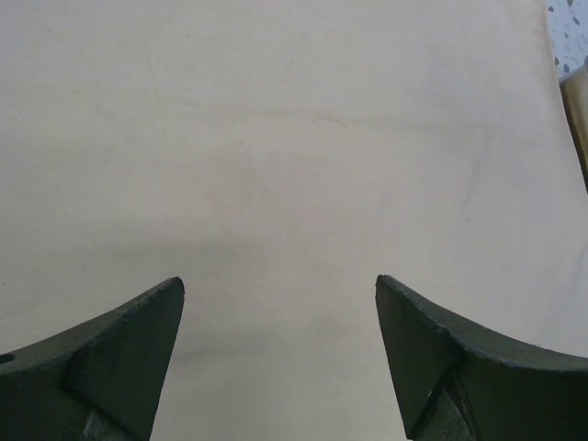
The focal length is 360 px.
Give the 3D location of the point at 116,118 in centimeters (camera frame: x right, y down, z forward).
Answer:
(-12.1, -6.9, 23.3)

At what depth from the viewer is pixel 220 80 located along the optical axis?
27.0 centimetres

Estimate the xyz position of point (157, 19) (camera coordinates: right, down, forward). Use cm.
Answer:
(-10.5, -15.1, 26.2)

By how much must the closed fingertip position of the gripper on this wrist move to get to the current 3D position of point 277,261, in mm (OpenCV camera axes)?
(-7, 2, 105)

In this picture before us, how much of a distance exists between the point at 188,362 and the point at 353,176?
0.606 ft

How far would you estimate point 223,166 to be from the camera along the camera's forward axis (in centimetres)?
25.4

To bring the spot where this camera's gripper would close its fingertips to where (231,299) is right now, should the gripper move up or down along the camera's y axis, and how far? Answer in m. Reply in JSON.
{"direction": "down", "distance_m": 0.025}

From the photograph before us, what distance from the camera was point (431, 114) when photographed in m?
0.354

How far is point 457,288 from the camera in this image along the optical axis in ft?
1.022

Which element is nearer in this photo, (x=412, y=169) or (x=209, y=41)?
(x=209, y=41)

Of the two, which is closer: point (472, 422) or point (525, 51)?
point (472, 422)

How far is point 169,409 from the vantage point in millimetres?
204

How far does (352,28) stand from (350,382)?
1.027ft

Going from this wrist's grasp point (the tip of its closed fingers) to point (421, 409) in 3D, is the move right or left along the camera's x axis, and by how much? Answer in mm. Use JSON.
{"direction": "right", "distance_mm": 42}

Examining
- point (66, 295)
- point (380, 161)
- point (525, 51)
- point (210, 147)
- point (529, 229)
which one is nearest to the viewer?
point (66, 295)

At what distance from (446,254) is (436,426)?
0.819 feet

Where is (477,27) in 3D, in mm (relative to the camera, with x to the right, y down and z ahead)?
(213, -236, 425)

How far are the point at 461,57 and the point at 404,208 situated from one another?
21.4 centimetres

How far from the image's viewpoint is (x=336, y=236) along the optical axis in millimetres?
276

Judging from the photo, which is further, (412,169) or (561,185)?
(561,185)

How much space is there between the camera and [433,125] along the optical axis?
35.1 centimetres

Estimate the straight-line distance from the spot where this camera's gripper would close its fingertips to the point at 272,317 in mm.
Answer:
101

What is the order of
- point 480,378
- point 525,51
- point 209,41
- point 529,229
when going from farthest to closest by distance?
point 525,51 > point 529,229 > point 209,41 > point 480,378

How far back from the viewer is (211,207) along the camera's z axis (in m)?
0.244

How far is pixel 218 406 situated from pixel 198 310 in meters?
0.059

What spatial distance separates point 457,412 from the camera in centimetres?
7.6

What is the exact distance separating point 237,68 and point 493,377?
0.902ft
